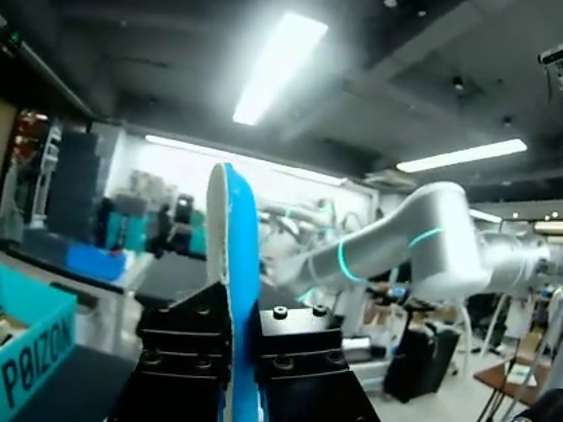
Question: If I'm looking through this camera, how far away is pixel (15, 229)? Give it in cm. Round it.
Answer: 274 cm

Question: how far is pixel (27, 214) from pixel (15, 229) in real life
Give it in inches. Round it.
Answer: 13 in

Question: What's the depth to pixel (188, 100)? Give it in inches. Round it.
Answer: 154 in

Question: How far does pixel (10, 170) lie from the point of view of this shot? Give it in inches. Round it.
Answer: 105 in

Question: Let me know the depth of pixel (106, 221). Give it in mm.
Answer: 1844 mm

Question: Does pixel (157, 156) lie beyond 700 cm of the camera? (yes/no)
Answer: no

